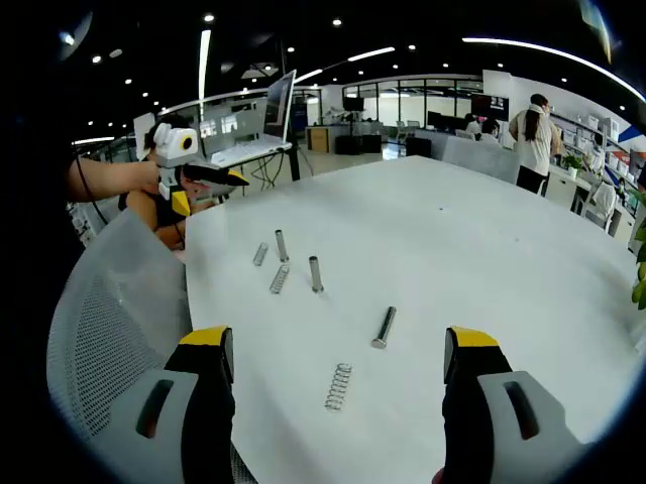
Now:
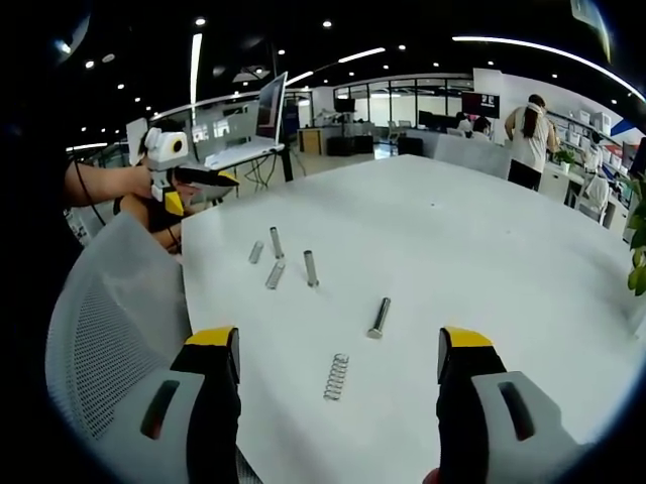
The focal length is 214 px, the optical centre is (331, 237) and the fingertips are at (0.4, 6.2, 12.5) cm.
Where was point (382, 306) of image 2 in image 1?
[387, 315]
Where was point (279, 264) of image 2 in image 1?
[283, 268]
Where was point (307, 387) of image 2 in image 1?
[308, 396]
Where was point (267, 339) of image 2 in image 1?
[270, 344]
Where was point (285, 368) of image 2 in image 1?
[287, 375]
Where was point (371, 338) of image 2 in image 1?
[376, 348]
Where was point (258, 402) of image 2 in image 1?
[259, 407]
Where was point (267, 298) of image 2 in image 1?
[271, 303]
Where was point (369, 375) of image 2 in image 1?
[372, 385]
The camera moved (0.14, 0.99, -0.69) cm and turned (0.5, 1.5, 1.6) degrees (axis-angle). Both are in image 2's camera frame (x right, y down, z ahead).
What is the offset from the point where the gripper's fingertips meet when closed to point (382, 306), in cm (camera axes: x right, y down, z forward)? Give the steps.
Same point in image 1: (387, 315)
Lens distortion: small
Without the rotation = (387, 315) rotated by (-0.5, -1.5, -1.6) degrees = (383, 315)
Parallax in y = 315 - 306 = 9 px, too small to triangulate
Estimated depth ≈ 25.7 cm
Right of the camera ≈ 6.4 cm
Down from the camera ≈ 8.8 cm
Offset = (right, down, depth) - fingertips = (6.4, 8.8, 25.7) - (0.4, 6.2, 12.5) = (6.0, 2.6, 13.2) cm
Is that point where the fingertips would close? no
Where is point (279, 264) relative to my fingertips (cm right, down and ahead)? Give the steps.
Same point in image 1: (283, 268)
Lens distortion: small
Without the rotation = (283, 268) rotated by (-0.5, -1.5, -1.6) degrees = (278, 272)
Parallax in y = 272 - 264 = 8 px, too small to triangulate
Estimated depth ≈ 34.3 cm
Right of the camera ≈ -8.6 cm
Down from the camera ≈ 4.5 cm
Offset = (right, down, depth) - fingertips = (-8.6, 4.5, 34.3) - (0.4, 6.2, 12.5) = (-9.0, -1.7, 21.8) cm
Is that point where the fingertips would close? no
